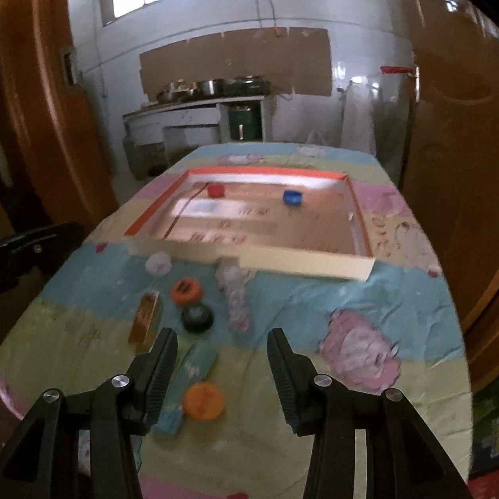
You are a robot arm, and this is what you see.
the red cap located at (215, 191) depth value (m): 0.396
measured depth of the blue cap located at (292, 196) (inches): 13.4
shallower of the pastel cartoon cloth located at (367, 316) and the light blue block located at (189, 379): light blue block
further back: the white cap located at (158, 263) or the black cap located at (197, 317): white cap
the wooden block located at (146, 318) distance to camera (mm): 217
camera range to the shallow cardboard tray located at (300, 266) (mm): 242
